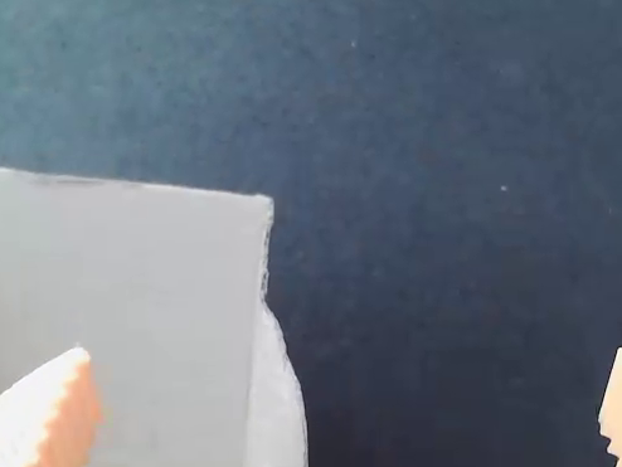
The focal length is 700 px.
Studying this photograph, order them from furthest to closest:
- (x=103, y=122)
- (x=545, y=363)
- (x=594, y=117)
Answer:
1. (x=103, y=122)
2. (x=594, y=117)
3. (x=545, y=363)

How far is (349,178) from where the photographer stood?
0.36 meters

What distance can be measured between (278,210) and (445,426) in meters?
0.14

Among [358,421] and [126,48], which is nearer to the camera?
[358,421]

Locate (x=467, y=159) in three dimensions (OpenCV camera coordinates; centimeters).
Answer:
(8.1, -3.9, 35.5)

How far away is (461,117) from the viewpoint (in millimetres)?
364

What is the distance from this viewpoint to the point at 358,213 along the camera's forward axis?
0.35 m

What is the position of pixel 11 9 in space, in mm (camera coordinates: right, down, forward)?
(-239, -180, 469)

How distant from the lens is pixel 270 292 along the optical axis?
0.35 meters

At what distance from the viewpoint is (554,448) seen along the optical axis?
0.963ft

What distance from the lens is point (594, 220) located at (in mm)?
330

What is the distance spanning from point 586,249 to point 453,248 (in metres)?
0.07

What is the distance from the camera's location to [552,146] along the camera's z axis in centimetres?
34.9

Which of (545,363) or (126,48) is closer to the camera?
(545,363)

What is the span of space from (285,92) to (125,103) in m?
0.10

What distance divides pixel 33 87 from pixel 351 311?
27.1 cm

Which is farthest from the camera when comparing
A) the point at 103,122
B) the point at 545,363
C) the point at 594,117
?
the point at 103,122

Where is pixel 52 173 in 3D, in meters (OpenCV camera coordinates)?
(-0.161, -0.039, 0.400)

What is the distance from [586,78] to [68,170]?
311mm

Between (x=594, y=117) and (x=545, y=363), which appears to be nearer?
(x=545, y=363)

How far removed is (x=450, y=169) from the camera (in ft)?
1.16

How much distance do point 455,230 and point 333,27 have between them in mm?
150

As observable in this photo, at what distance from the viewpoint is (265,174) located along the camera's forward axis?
37.2 cm
